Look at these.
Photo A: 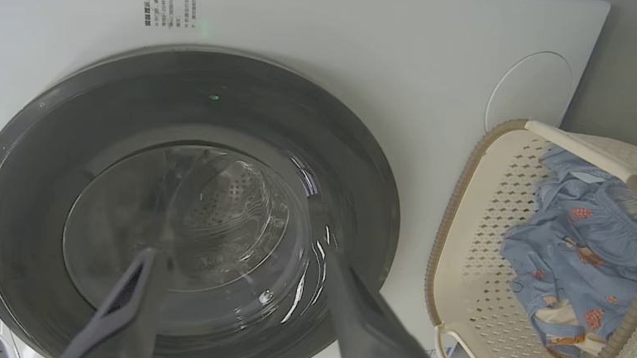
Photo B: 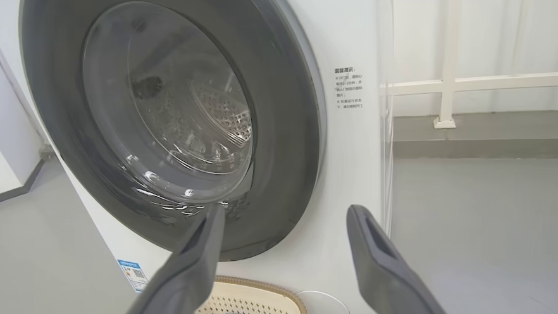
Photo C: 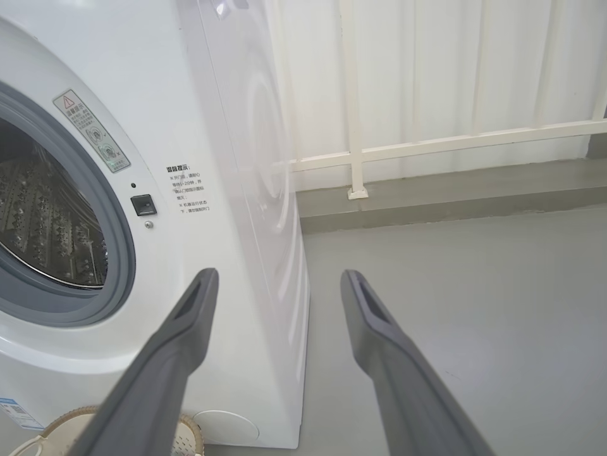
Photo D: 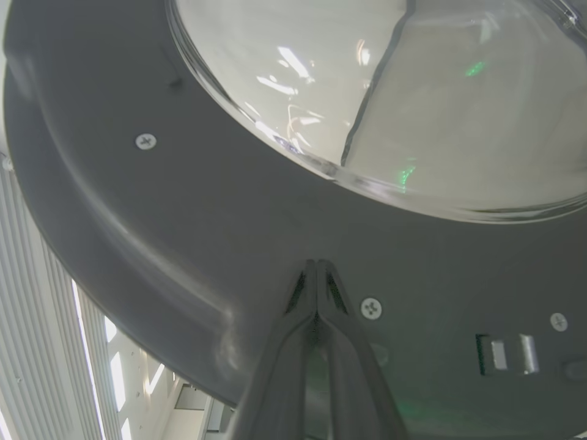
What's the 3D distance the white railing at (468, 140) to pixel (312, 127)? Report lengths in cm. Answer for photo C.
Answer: The direct distance between the white railing at (468, 140) and pixel (312, 127) works out to 47.9 cm.
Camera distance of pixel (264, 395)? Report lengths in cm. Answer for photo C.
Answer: Looking through the camera, pixel (264, 395) is about 41.1 cm away.
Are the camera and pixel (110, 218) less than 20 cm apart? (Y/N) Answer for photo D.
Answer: Y
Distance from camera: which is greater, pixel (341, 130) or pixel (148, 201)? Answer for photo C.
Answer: Of pixel (341, 130) and pixel (148, 201), the one sitting further away is pixel (341, 130).
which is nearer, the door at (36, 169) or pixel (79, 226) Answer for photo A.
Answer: Between pixel (79, 226) and the door at (36, 169), the nearer to the camera turns out to be the door at (36, 169).
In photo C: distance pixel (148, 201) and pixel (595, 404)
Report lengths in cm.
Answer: The distance separating pixel (148, 201) and pixel (595, 404) is roughly 72.1 cm.
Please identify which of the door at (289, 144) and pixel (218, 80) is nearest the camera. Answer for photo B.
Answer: In the depth comparison of the door at (289, 144) and pixel (218, 80), the closer one is the door at (289, 144).
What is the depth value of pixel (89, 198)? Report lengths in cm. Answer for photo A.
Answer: The camera is separated from pixel (89, 198) by 39.6 cm.
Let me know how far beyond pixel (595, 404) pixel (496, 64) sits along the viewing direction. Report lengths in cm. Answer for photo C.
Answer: From the camera, pixel (496, 64) is more distant than pixel (595, 404) by 42.6 cm.
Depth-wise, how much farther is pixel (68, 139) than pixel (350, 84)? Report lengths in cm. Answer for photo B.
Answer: Relative to pixel (350, 84), pixel (68, 139) is further back by 16.3 cm.
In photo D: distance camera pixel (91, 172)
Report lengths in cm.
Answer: As far as I can tell, pixel (91, 172) is 10.6 cm from the camera.
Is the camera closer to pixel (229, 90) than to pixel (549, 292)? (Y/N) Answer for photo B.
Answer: Y
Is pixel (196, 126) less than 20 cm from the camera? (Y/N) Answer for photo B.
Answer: N
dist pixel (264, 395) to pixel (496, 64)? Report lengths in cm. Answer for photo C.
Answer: A string stretched from pixel (264, 395) to pixel (496, 64) would measure 106.4 cm.
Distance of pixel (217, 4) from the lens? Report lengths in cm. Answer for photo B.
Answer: Pixel (217, 4) sits 30.6 cm from the camera.
